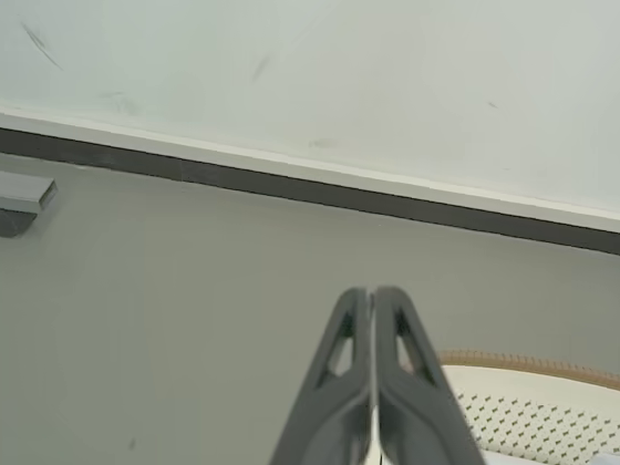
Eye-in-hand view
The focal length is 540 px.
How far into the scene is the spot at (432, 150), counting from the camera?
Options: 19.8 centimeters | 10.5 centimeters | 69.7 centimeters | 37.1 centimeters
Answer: 69.7 centimeters
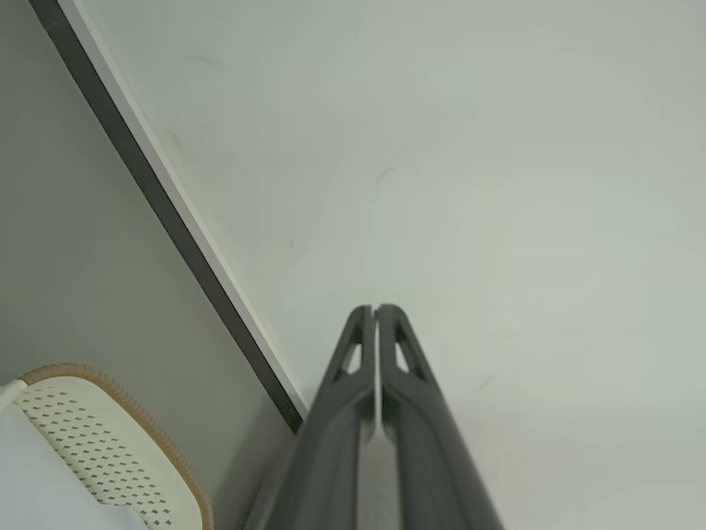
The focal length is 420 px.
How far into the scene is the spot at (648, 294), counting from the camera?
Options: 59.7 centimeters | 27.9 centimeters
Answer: 59.7 centimeters
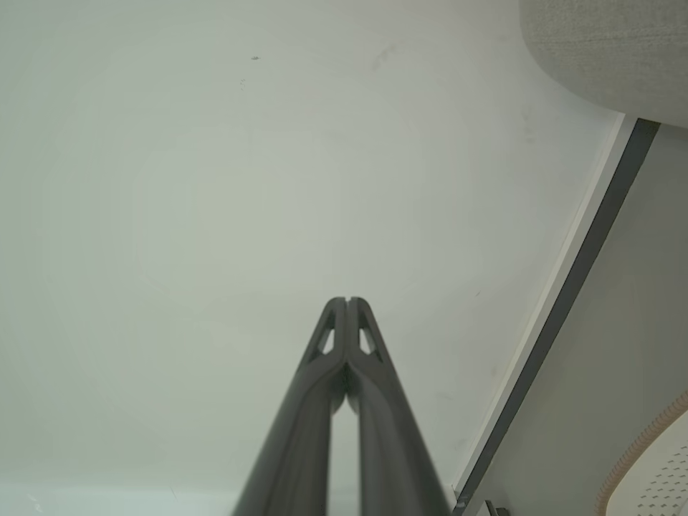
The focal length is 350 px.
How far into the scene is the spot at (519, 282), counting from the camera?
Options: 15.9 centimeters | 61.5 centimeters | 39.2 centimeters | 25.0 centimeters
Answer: 61.5 centimeters
